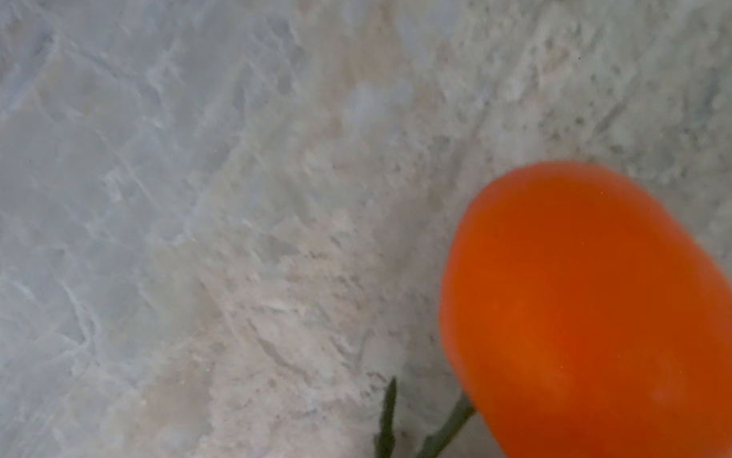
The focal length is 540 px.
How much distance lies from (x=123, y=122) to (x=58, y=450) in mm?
64

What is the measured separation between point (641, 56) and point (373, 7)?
0.046 m

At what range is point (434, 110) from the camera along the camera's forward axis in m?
0.097

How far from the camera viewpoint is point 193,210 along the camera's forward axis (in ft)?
0.355

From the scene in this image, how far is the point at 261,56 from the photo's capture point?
0.347ft

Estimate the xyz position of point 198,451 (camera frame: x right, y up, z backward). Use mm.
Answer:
(-33, -42, -107)

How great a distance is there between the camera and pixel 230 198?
10.6 cm

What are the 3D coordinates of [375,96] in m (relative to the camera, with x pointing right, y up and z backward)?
(0.002, 0.021, -0.100)

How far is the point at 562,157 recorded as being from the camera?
9.2 centimetres

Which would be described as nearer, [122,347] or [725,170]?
[725,170]

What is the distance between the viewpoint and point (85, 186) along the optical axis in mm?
114

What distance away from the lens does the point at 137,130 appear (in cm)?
11.1

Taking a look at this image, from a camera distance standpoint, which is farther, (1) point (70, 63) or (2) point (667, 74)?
(1) point (70, 63)

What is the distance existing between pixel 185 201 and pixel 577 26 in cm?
7.5

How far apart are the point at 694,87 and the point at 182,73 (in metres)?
0.089

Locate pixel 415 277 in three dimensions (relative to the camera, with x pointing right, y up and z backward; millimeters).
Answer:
(9, -9, -97)

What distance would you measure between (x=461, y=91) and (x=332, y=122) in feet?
0.076

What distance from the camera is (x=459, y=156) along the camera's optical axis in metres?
0.096

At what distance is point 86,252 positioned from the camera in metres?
0.113

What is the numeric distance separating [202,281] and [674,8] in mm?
93
